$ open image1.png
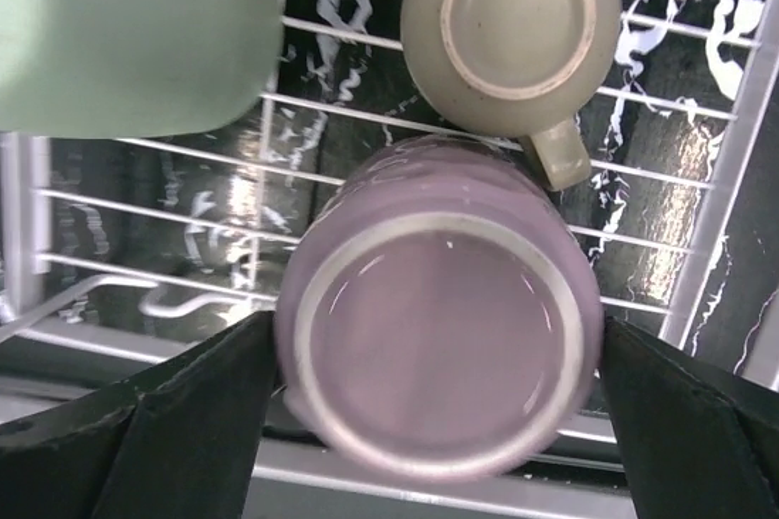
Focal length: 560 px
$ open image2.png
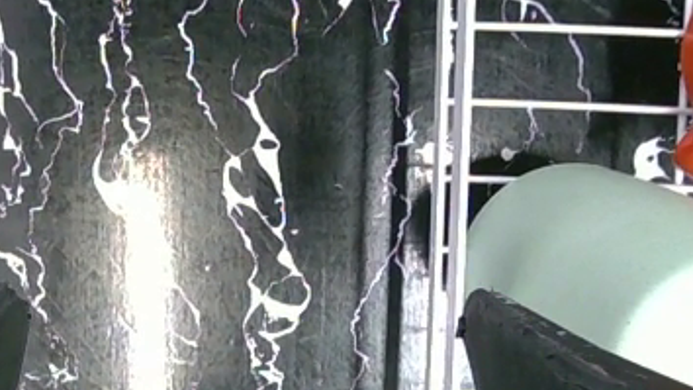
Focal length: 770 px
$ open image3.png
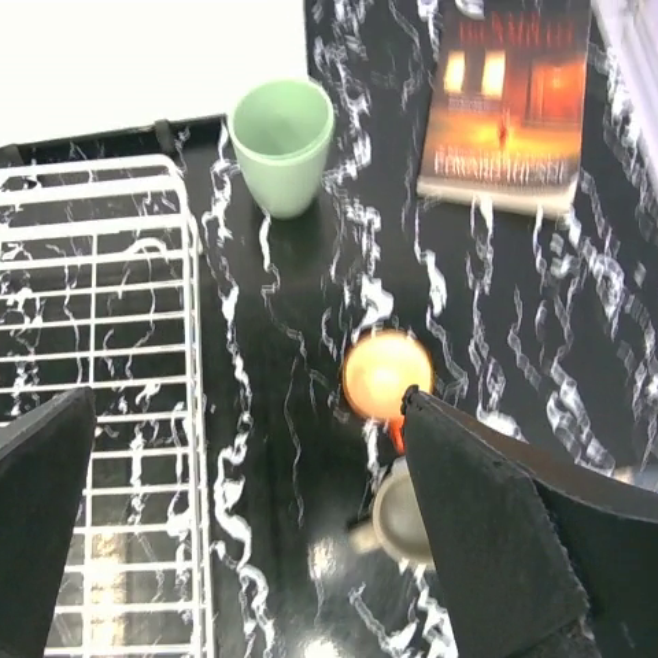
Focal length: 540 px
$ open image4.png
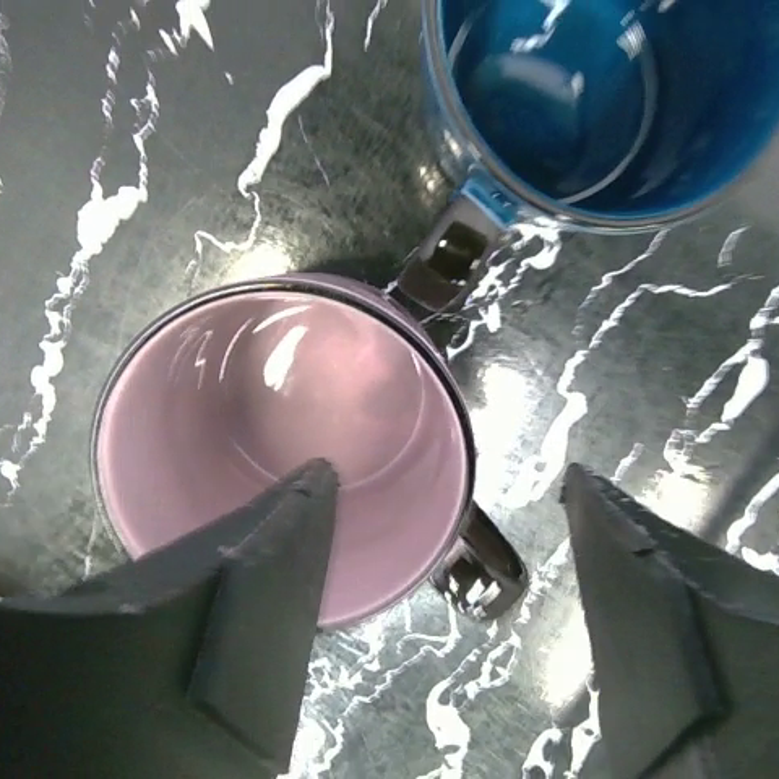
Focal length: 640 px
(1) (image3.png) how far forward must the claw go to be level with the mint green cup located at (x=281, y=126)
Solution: 13.5 inches
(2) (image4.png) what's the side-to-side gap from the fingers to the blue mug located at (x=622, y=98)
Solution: 2.2 inches right
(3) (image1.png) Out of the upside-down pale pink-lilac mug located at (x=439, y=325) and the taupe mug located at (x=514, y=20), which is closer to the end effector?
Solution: the upside-down pale pink-lilac mug
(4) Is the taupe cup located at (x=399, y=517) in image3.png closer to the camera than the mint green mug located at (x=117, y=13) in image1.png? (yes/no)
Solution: no
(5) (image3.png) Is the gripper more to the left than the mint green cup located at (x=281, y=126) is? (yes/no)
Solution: yes
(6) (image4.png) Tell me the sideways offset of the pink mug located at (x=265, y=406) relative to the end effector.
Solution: 2.6 inches left
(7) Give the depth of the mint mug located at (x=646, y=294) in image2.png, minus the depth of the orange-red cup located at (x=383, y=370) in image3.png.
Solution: -8.8 inches
